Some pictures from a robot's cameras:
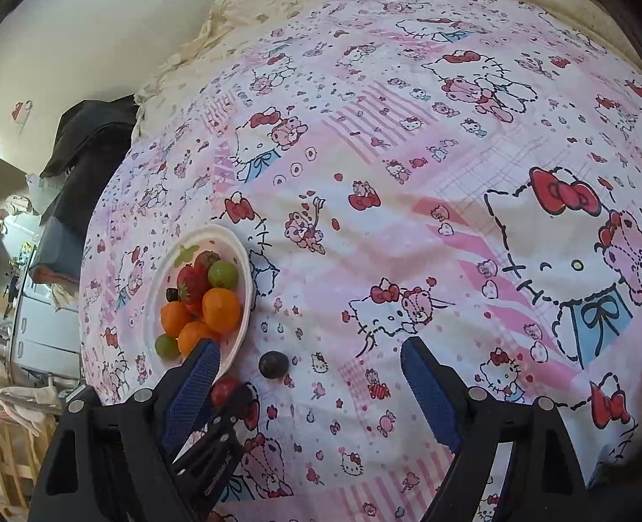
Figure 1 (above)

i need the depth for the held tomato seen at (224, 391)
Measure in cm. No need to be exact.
Approximately 21 cm
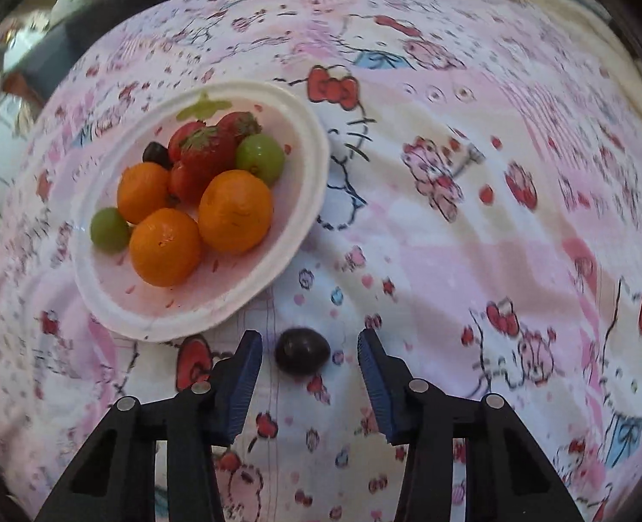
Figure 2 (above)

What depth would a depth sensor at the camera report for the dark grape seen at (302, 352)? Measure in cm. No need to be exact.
Approximately 11 cm
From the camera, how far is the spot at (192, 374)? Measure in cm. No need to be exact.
Approximately 12 cm
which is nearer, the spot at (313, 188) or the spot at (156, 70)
The spot at (313, 188)
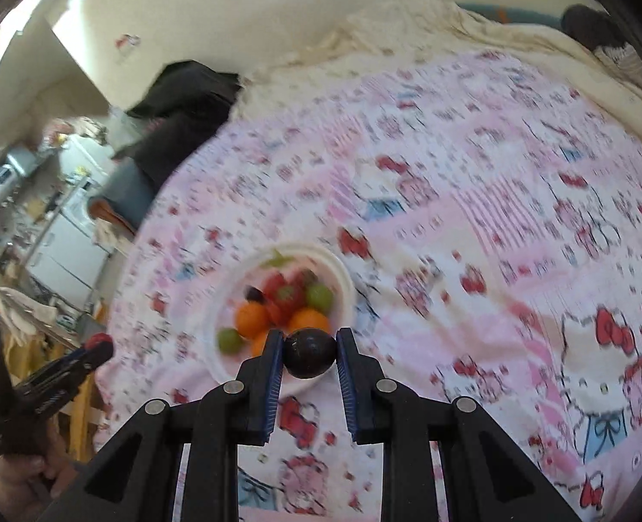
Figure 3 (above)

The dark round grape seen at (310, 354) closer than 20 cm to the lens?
Yes
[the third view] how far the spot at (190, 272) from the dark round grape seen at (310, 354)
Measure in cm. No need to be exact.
Approximately 34 cm
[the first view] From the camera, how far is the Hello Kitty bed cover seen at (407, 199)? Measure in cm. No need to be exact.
Approximately 19 cm
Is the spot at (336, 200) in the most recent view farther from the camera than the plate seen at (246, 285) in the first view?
Yes
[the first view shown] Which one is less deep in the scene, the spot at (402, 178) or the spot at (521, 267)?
The spot at (521, 267)
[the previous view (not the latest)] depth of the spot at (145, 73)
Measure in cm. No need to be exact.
Approximately 22 cm
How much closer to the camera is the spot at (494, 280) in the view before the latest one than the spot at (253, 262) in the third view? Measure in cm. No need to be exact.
23 cm
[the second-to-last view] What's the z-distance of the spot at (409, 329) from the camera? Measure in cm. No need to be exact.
Approximately 11 cm
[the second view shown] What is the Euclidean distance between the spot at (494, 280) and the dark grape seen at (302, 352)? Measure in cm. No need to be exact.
Approximately 10 cm
